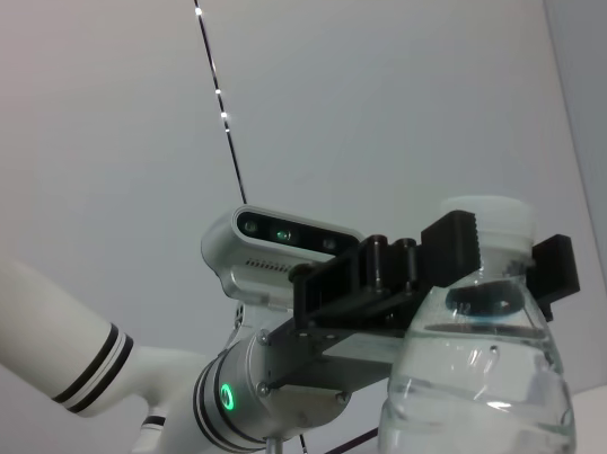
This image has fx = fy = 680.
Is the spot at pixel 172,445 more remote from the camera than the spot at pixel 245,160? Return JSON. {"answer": false}
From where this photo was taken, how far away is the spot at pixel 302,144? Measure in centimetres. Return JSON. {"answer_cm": 76.1}
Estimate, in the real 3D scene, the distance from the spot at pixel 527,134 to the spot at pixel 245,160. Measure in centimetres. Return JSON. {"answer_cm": 33.2}
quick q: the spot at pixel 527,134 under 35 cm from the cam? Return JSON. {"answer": false}
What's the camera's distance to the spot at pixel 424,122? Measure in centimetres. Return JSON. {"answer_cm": 78.1}
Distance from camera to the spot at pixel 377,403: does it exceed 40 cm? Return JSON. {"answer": true}
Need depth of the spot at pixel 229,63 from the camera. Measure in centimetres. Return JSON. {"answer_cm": 74.9}
